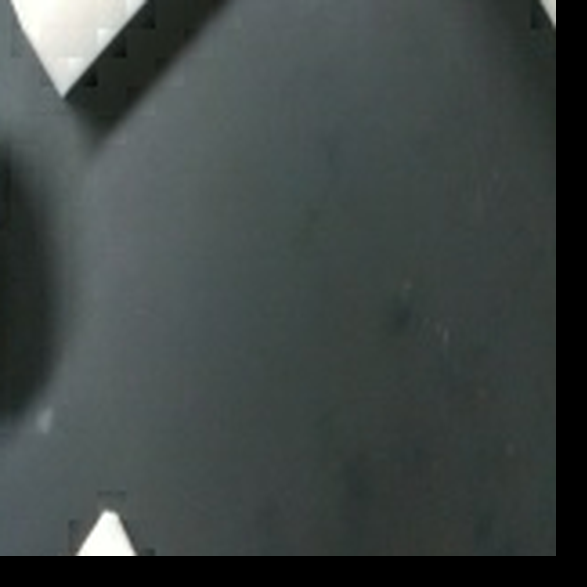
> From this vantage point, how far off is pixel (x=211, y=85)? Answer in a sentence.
I'd estimate 0.208 metres.
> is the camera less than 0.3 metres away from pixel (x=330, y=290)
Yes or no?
Yes
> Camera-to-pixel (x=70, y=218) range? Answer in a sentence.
Pixel (x=70, y=218) sits about 0.205 metres away.
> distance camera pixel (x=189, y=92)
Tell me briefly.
About 0.209 metres.
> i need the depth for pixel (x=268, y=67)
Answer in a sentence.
The depth is 0.207 metres.
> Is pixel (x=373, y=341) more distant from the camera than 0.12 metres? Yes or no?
Yes
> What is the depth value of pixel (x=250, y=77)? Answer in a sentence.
Its depth is about 0.207 metres.
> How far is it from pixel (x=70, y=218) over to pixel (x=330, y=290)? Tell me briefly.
Estimated: 0.093 metres.
